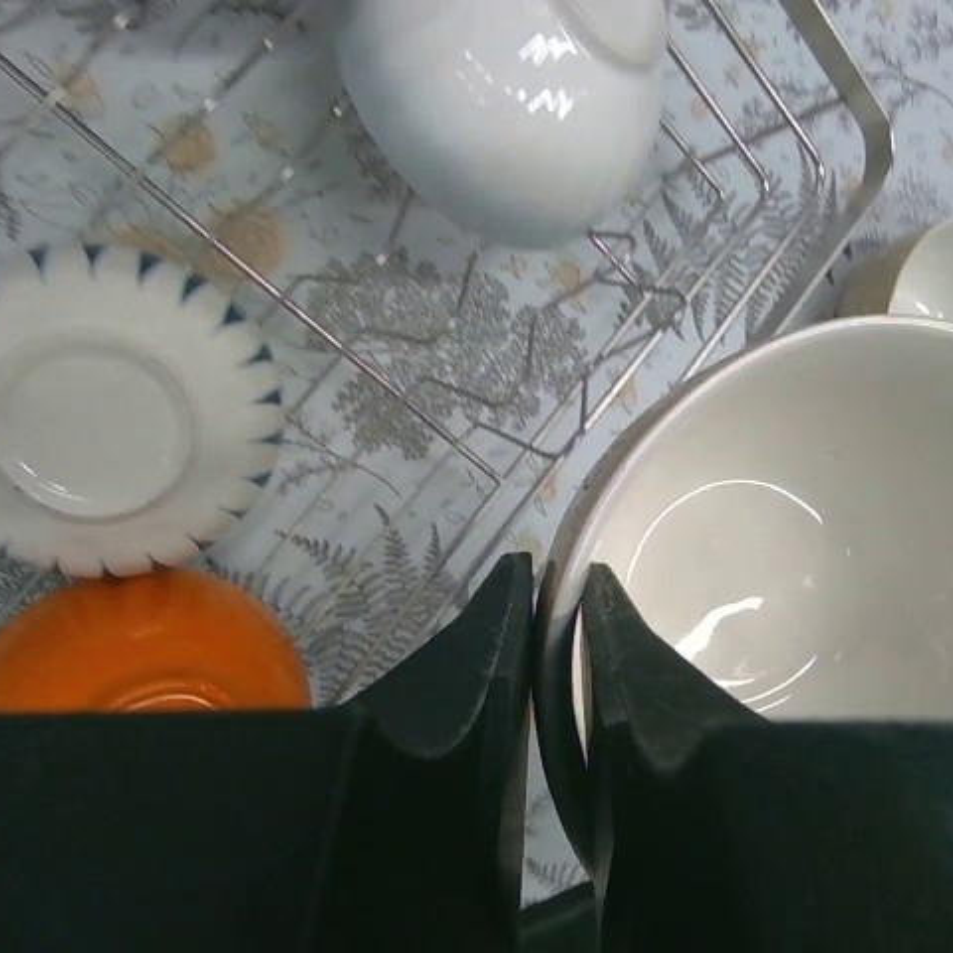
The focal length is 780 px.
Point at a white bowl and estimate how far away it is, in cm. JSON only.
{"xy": [511, 108], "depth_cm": 22.8}
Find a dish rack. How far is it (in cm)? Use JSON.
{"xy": [463, 372], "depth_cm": 35.0}
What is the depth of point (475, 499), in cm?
36.3
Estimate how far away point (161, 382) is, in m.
0.228
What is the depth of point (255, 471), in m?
0.256
